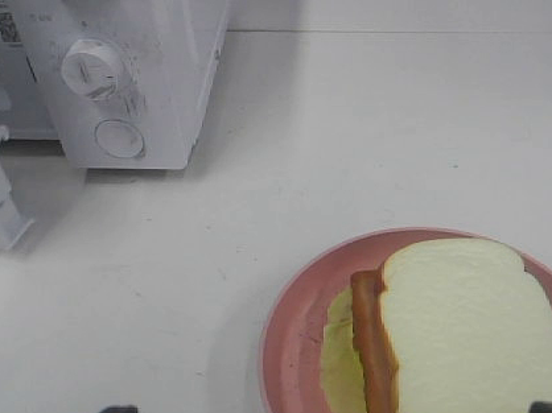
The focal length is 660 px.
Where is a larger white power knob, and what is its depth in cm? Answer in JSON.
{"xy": [95, 71], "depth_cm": 43.8}
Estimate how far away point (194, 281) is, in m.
0.46
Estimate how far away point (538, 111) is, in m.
0.60
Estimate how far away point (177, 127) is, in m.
0.49
